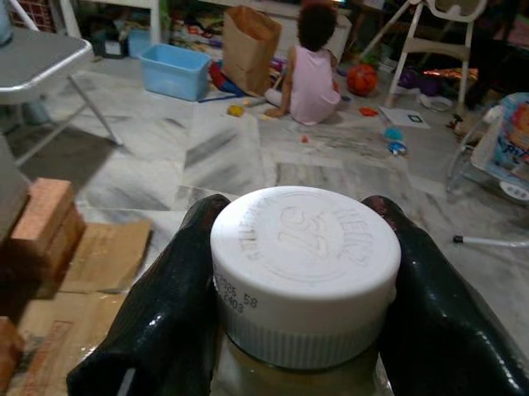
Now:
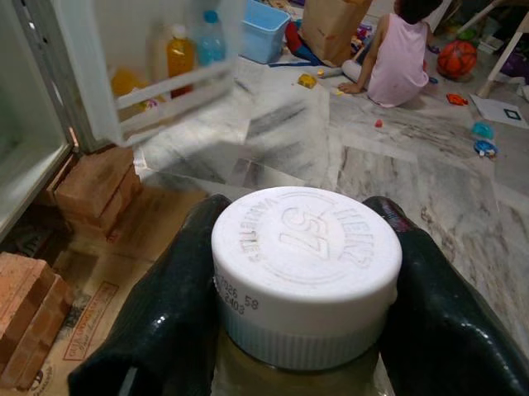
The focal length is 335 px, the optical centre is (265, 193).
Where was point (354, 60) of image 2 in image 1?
[274, 88]
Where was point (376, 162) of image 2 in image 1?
[307, 172]
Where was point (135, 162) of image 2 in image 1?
[77, 202]
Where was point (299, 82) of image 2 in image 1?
[228, 112]
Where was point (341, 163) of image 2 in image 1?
[276, 177]
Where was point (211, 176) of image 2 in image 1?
[155, 206]
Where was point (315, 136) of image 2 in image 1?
[249, 157]
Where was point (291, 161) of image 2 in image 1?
[229, 181]
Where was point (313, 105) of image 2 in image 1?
[244, 130]
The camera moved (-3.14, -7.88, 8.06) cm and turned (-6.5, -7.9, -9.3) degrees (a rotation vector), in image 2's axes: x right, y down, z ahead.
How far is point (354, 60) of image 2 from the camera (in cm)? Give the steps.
Match in image 1: (274, 88)
Lens distortion: small
With the camera's turn undone = (274, 88) rotated by (6.5, 7.9, 9.3) degrees = (343, 49)
Shift in x = 343 - 354 = -11 px
Pixels from centre = 343 - 265 = 78 px
Depth = (focal length * move right - pixels from centre * move ahead) / shift = (335 * (-3.14) - 78 * 8.06) / (-11) = (-1051.9 - 628.68) / (-11) = -1680.58 / (-11) = 152.8 cm
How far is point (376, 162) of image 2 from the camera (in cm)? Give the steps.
Match in image 1: (307, 172)
Lens distortion: small
With the camera's turn undone = (307, 172) rotated by (6.5, 7.9, 9.3) degrees = (362, 144)
Shift in y = 144 - 162 = -18 px
Pixels from centre = 144 - 193 = -49 px
Depth = (focal length * move down - pixels from centre * move ahead) / shift = (335 * (-7.88) - (-49) * 8.06) / (-18) = (-2639.8 - (-394.94)) / (-18) = -2244.86 / (-18) = 124.7 cm
